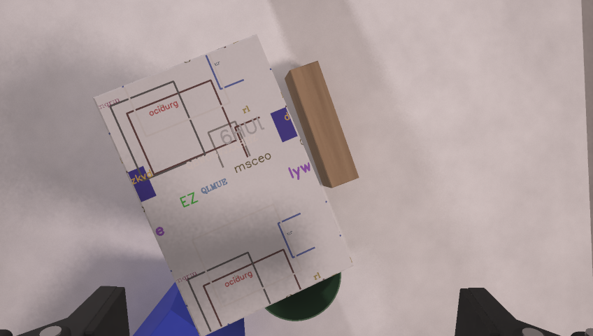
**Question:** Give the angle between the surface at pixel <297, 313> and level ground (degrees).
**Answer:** 89

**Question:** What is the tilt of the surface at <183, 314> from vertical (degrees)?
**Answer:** 1

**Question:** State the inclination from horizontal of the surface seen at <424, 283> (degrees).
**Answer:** 0

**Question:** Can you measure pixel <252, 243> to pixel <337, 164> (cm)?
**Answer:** 22.9

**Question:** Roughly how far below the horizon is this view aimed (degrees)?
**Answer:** 82

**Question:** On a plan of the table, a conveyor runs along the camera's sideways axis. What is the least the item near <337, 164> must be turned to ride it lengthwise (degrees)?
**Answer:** 70

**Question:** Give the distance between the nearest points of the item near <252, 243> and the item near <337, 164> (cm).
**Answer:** 4.2

